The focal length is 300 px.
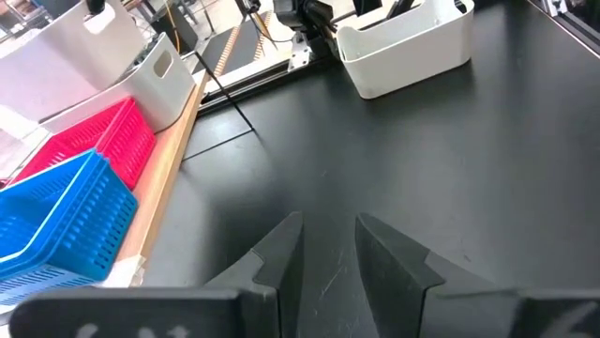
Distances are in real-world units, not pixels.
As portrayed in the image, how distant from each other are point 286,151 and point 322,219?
0.532 feet

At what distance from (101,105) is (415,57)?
16.73 inches

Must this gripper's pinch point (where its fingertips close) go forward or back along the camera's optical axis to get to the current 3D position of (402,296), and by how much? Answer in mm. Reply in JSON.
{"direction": "back", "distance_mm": 42}

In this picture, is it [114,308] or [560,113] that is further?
[560,113]

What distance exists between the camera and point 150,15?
13.091 feet

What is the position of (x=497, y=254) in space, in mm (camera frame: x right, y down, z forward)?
(179, 76, 277)

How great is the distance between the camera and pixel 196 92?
0.467m

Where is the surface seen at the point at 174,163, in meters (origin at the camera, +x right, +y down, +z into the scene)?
(-0.153, -0.010, 0.363)

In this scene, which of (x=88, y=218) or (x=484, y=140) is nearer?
(x=88, y=218)

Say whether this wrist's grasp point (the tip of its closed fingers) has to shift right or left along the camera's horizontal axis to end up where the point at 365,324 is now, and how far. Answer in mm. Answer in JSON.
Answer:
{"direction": "right", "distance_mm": 50}

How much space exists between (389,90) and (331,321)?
353 millimetres

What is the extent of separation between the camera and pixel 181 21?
405.8cm

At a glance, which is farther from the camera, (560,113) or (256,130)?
(256,130)

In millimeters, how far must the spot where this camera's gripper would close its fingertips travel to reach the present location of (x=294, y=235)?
27

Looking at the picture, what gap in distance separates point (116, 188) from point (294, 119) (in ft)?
1.080

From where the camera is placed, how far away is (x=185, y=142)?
397 millimetres

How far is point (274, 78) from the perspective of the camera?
0.675 meters

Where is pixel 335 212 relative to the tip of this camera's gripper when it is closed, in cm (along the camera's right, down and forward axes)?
(3.1, 3.3, 27.8)

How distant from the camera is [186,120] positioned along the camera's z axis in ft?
1.376

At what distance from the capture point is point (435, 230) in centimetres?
31.7

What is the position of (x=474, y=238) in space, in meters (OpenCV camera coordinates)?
(0.168, 0.065, 0.294)

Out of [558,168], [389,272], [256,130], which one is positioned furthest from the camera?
[256,130]

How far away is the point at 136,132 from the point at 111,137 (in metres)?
0.044

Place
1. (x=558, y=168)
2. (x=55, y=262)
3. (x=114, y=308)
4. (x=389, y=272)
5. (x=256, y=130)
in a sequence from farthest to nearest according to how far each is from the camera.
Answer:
(x=256, y=130), (x=558, y=168), (x=55, y=262), (x=389, y=272), (x=114, y=308)

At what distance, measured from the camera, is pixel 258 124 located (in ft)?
1.980

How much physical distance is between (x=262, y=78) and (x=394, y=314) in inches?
27.91

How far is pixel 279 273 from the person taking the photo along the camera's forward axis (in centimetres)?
6.3
